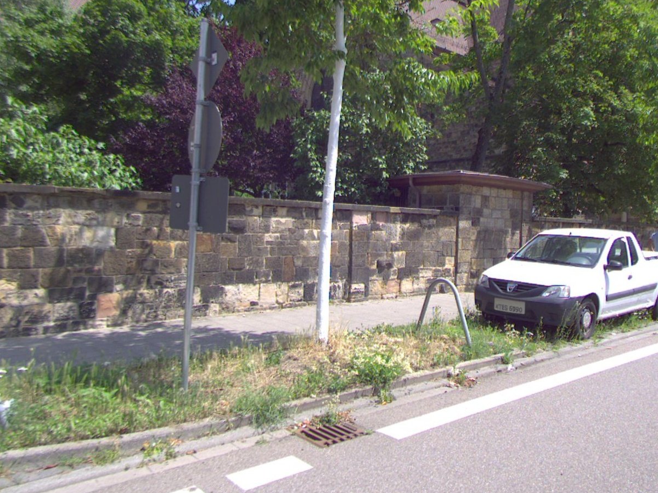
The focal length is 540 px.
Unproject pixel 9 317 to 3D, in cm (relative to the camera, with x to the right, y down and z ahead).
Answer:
(-391, 83, 696)

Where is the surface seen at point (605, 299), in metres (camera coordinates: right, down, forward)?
(4.06, 0.75, 7.79)

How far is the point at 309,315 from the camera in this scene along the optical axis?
28.0 ft

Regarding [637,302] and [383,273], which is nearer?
[637,302]

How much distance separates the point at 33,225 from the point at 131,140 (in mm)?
6542

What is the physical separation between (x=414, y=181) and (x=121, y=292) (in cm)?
754

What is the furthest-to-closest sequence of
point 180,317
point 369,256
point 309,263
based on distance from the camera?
point 369,256 → point 309,263 → point 180,317

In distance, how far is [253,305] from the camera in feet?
29.7

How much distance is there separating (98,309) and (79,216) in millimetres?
1216

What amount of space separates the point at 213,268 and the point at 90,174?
4.49m

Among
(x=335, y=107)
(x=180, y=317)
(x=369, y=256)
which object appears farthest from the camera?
(x=369, y=256)

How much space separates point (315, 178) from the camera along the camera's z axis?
39.9 ft

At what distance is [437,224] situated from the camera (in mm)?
11574

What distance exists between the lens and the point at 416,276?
11262 mm

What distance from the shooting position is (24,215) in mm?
6956

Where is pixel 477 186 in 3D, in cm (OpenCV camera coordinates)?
(345, -135, 1242)

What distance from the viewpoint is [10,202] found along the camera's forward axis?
22.6ft

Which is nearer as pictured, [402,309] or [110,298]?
[110,298]

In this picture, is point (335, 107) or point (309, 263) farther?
point (309, 263)

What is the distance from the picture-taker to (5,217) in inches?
270

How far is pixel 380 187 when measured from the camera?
42.3 feet

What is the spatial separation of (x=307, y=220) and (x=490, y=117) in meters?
8.65

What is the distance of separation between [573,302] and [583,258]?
1.00 meters
